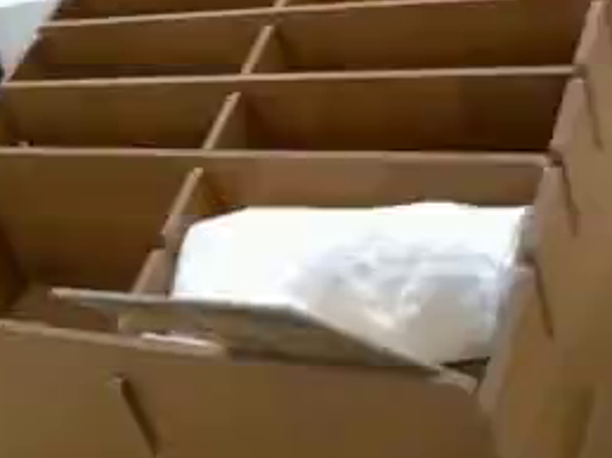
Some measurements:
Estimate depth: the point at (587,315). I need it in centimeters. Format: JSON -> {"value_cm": 22.8}
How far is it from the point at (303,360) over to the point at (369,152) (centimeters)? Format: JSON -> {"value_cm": 8.1}
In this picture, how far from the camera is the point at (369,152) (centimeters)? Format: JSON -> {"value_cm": 26.6}
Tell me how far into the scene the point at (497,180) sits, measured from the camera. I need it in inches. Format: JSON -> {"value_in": 8.8}
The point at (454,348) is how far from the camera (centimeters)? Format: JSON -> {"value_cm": 20.3}
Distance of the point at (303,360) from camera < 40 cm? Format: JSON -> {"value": true}
